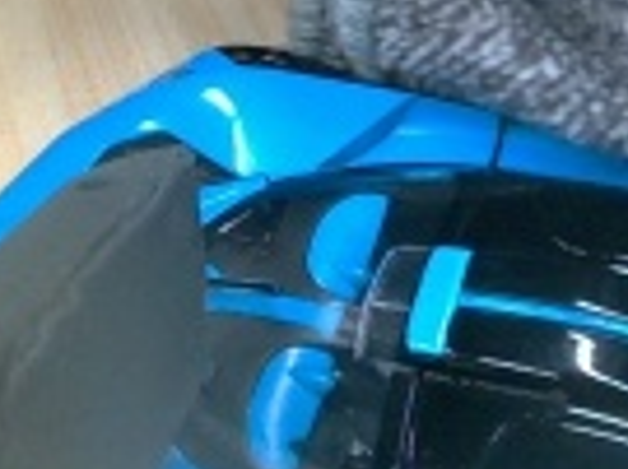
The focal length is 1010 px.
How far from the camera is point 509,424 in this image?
10.1 centimetres

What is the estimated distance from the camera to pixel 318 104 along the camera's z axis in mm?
112

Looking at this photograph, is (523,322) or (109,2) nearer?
(523,322)

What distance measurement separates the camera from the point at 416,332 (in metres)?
0.106

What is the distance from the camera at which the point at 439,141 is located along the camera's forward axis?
118mm

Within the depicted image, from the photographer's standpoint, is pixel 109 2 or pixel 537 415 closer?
pixel 537 415

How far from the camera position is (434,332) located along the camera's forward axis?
106 mm

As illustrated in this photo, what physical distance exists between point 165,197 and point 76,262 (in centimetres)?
1.1

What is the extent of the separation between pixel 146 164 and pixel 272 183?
0.020 metres

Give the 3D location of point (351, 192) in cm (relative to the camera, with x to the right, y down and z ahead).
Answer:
(0.4, -0.5, 11.5)

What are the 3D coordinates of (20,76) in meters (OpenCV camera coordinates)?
(-0.044, -0.025, 0.165)

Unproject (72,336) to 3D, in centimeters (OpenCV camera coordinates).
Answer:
(-1.5, 0.6, 7.1)

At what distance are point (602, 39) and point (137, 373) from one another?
0.211 ft

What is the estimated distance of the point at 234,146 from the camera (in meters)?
0.107

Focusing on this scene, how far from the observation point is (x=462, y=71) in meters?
0.118

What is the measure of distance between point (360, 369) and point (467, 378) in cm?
1.1

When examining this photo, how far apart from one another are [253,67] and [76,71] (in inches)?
2.33

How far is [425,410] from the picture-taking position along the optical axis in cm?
10.4

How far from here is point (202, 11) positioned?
167mm
